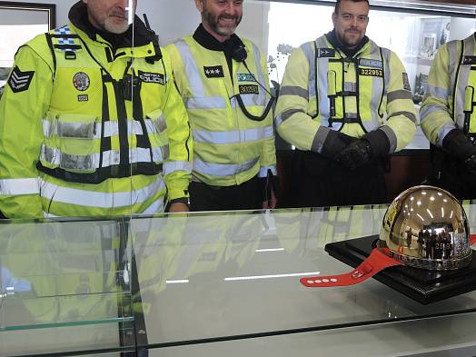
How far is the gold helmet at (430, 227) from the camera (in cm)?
123.1
